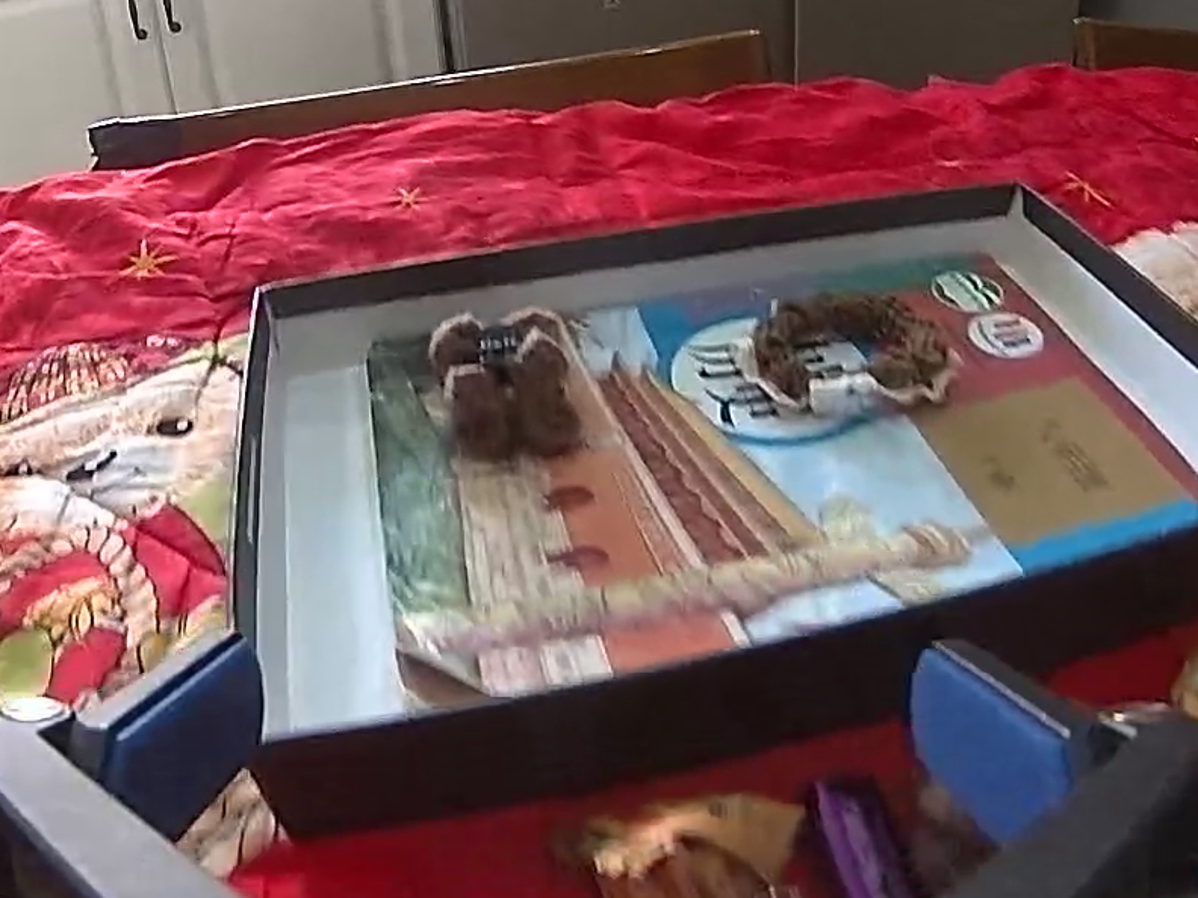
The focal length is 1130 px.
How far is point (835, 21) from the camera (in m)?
1.470
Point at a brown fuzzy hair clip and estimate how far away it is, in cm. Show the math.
Location: (505, 374)
Opposite edges: (495, 324), (515, 457)
Size in the image = sqrt((515 - 495)**2 + (457 - 324)**2) = 134 px
Physical size ~ 4.5 cm
Distance = focal length * physical size / size in the image = 1130 * 4.5 / 134 = 37.9 cm
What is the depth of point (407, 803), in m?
0.253
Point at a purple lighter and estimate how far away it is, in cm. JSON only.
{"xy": [850, 817], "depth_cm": 24.5}
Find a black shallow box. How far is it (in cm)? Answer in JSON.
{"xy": [338, 762], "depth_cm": 24.0}
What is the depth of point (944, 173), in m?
0.566
